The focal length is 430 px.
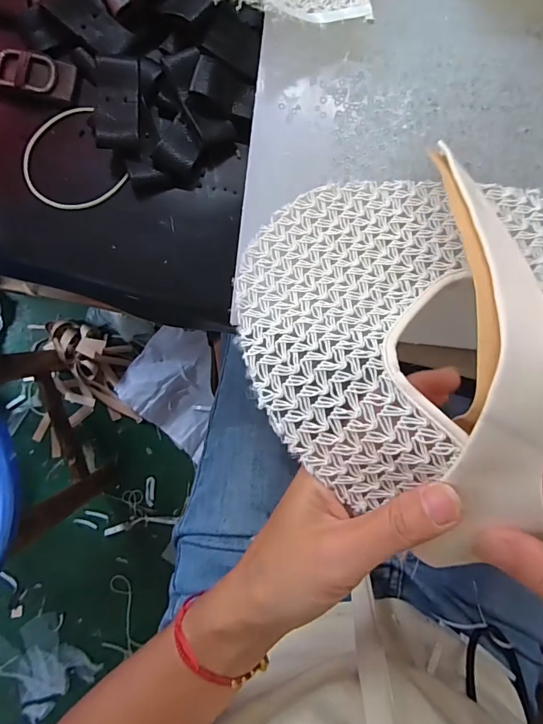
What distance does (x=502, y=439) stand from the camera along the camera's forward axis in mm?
171

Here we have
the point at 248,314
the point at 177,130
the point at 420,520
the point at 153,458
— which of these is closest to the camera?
the point at 420,520

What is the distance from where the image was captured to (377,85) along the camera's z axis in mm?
239

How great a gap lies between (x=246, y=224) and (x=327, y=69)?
0.109 m

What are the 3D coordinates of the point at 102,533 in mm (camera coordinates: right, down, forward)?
(-350, 346, 996)

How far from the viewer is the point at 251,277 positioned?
231 mm

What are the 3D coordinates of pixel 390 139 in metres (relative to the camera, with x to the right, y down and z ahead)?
(0.072, -0.136, 0.241)

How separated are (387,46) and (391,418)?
0.224 m

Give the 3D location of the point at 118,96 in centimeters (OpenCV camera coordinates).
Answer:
(-9.7, -17.1, 26.0)

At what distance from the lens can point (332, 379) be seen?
0.647 ft

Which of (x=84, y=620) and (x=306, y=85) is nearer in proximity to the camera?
(x=306, y=85)

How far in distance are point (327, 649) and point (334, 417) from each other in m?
0.214

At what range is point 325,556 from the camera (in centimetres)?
19.0

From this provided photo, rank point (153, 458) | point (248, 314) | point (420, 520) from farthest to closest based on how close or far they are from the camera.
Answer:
1. point (153, 458)
2. point (248, 314)
3. point (420, 520)

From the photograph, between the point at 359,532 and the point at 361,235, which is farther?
the point at 361,235

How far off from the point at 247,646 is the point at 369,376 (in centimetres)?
14.5

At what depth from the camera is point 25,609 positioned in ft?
3.330

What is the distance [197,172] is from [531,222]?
8.13 inches

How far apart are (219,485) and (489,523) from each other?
0.845 feet

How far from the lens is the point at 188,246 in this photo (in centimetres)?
28.1

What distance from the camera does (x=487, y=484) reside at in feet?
0.600

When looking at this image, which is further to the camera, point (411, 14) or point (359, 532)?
point (411, 14)

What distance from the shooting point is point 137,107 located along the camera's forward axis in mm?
263
